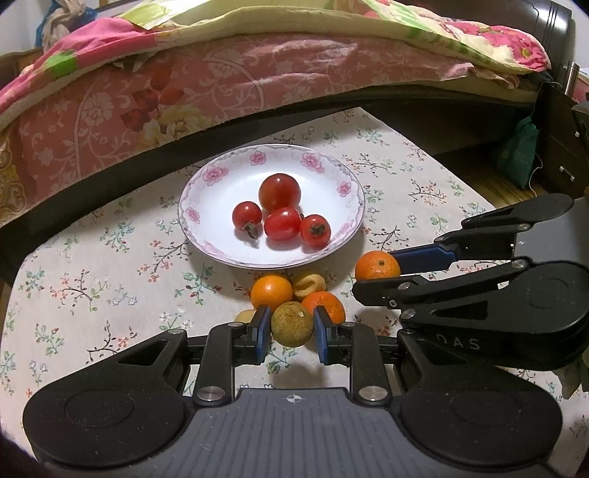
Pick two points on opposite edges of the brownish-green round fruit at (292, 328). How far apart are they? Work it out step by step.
Physical size ≈ 2.6 cm
Opposite edges: (292, 301), (292, 347)
Apparent size = 347 - 301 = 46 px
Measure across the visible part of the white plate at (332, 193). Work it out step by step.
Physical size ≈ 18.0 cm
Opposite edges: (178, 206), (364, 206)
Apparent size = 364 - 178 = 186 px
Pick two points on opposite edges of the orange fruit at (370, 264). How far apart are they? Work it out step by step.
Physical size ≈ 2.9 cm
Opposite edges: (355, 266), (397, 262)
Apparent size = sqrt((397 - 355)^2 + (266 - 262)^2) = 42 px
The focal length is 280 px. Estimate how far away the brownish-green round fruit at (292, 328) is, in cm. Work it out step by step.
Depth = focal length * physical size / apparent size = 280 * 2.6 / 46 = 15.8 cm
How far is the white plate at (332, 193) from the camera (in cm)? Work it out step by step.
Depth = focal length * physical size / apparent size = 280 * 18.0 / 186 = 27.1 cm
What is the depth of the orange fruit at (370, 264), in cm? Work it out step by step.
Depth = focal length * physical size / apparent size = 280 * 2.9 / 42 = 19.3 cm
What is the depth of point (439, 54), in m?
0.411
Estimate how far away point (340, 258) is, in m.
0.258
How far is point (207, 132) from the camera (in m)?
0.312
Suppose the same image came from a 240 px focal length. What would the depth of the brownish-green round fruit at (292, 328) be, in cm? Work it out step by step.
Depth = focal length * physical size / apparent size = 240 * 2.6 / 46 = 13.6 cm
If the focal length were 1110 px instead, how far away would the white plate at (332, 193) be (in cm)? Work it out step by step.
Depth = focal length * physical size / apparent size = 1110 * 18.0 / 186 = 107.4 cm
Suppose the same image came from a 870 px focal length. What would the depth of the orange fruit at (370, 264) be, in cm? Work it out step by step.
Depth = focal length * physical size / apparent size = 870 * 2.9 / 42 = 60.1 cm
